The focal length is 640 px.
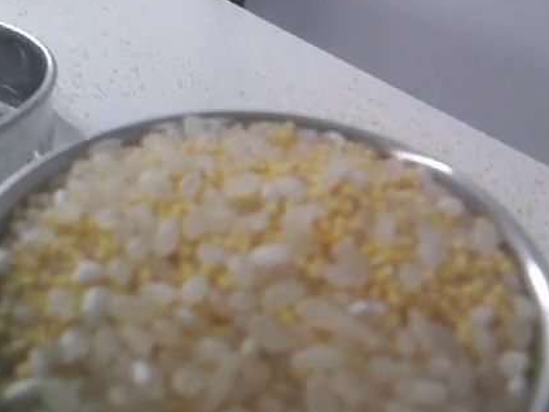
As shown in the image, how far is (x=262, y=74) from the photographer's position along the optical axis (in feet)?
1.637

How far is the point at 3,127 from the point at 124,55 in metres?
0.245

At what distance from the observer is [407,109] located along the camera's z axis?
47.4cm

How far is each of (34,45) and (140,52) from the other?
0.504 feet

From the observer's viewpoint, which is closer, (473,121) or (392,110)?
(392,110)

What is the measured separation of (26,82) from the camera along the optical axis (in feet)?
1.265

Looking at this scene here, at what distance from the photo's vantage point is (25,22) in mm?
536

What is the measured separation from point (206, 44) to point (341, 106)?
0.145m

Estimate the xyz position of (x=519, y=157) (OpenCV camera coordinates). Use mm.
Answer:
(163, -33, 434)

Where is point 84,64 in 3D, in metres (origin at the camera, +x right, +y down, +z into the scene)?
(-0.146, -0.109, 0.481)

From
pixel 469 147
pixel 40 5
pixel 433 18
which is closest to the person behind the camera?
pixel 469 147

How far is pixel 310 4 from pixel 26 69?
0.826 metres

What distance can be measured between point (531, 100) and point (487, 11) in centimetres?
13.6

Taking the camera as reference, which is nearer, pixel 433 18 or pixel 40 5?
pixel 40 5

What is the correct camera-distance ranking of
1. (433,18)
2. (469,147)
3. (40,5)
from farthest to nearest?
(433,18)
(40,5)
(469,147)

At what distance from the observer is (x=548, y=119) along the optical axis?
0.871m

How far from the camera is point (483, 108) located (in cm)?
93.6

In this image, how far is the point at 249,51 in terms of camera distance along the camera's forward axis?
535 millimetres

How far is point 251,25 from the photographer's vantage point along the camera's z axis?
58.8cm

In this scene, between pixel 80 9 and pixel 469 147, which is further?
pixel 80 9

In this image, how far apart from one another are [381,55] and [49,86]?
0.813 m

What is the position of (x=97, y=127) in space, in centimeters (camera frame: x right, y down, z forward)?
(-11.5, -5.1, 40.7)

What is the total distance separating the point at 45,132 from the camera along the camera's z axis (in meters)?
0.317
